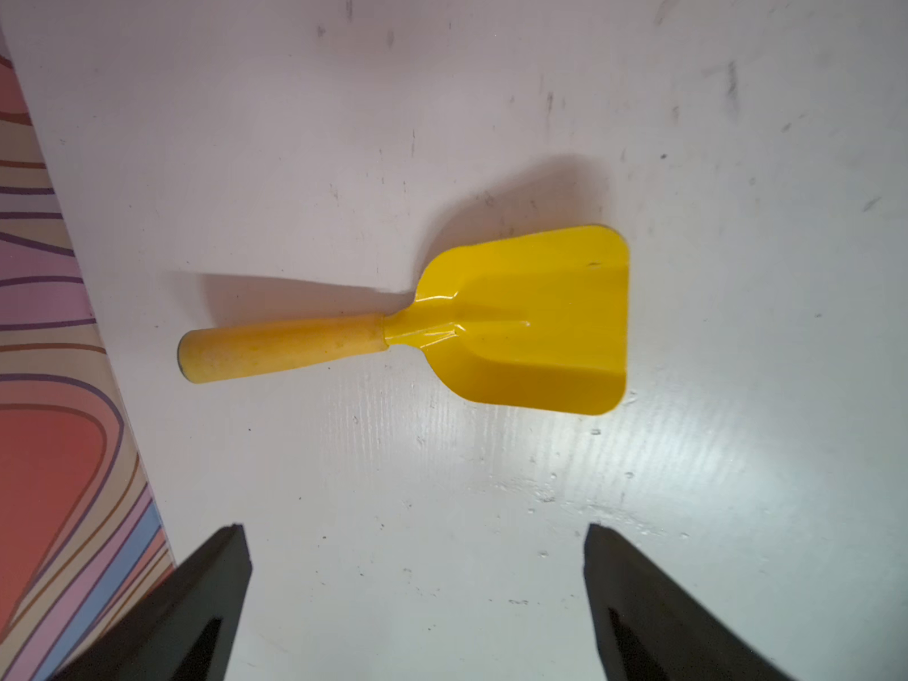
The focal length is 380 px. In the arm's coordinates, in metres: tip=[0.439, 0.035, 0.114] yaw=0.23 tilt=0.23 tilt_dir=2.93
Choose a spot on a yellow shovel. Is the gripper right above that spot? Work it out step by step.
Yellow shovel: pixel (515, 324)
Going straight down, the gripper lands at: (453, 374)
Offset right in the image ~ 0.025 m
Offset up in the image ~ 0.027 m
Image right, in the arm's axes = (cos(yaw), sin(yaw)) = (cos(0.23), sin(0.23)) = (0.974, 0.228)
Image up, in the arm's axes = (-sin(yaw), cos(yaw)) = (-0.228, 0.974)
Move = offset right * image right + offset up * image up = 0.025 * (0.974, 0.228) + 0.027 * (-0.228, 0.974) = (0.018, 0.032) m
Goal = tip + move = (0.439, 0.035) + (0.018, 0.032) = (0.457, 0.067) m
Length of the move = sqrt(0.018**2 + 0.032**2) = 0.037 m
Lined up (within 0.02 m)? 0.037 >= 0.02, so no
